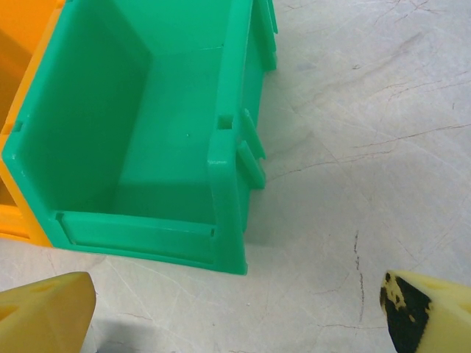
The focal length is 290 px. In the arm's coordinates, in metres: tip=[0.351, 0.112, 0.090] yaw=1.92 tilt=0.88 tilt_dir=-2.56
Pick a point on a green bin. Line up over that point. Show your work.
Green bin: at (140, 132)
Where the gripper would land: (274, 290)
Error right in the image ≈ -0.096 m
Error up in the image ≈ 0.115 m
Image right, in the arm's axes = (cos(yaw), sin(yaw)) = (cos(1.92), sin(1.92)) = (-0.342, 0.940)
Image up, in the arm's axes = (-sin(yaw), cos(yaw)) = (-0.940, -0.342)
Move = error right × image right + error up × image up = -0.096 × (-0.342, 0.940) + 0.115 × (-0.940, -0.342) = (-0.075, -0.130) m
New position = tip + move = (0.351, 0.112) + (-0.075, -0.130) = (0.276, -0.018) m
Length of the move = √((-0.075)² + (-0.130)²) = 0.150 m
Lined up before moving (within 0.02 m)? 0.150 ≥ 0.02, so no
